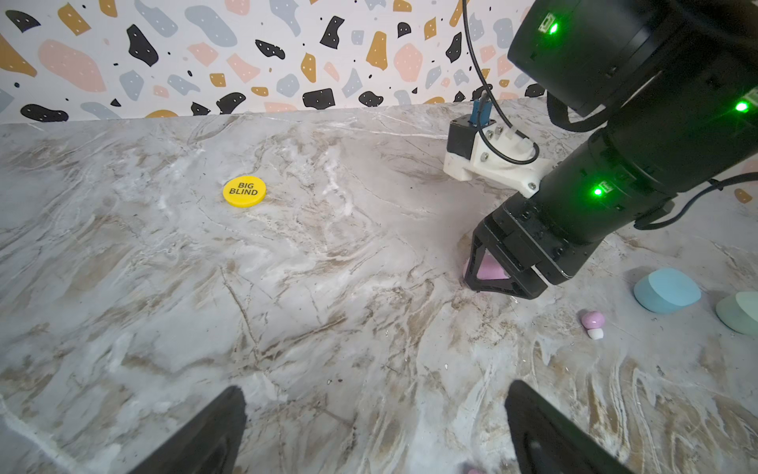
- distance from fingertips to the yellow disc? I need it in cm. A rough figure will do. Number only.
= 31
